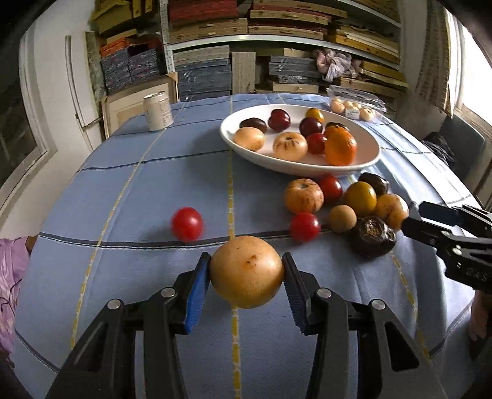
Which side, left or right, should the arm veer to deliberately nudge the blue cloth seen at (105, 244)? left
In a right-to-left scan of the image, is the blue cloth seen at (105, 244) met after or before the midpoint? after
